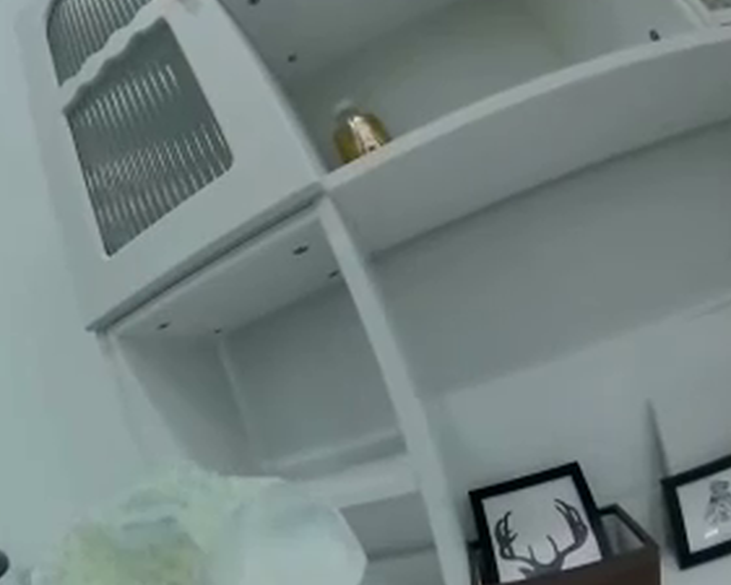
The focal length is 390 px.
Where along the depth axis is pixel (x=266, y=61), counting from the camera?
0.582 metres
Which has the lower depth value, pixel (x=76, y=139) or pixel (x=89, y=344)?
pixel (x=76, y=139)
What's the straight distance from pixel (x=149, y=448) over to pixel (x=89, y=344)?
0.476 metres
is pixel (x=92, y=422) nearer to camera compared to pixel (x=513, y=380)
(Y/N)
N
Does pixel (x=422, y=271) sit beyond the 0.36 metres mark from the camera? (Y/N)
Y
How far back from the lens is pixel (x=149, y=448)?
0.354 metres
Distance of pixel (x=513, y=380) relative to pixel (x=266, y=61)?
0.569 metres
